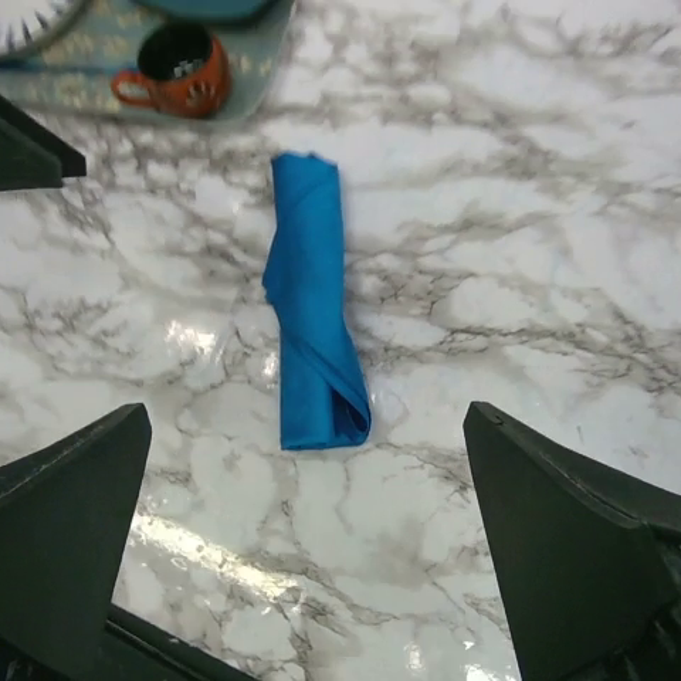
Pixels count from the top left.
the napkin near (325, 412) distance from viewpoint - 16.4 inches
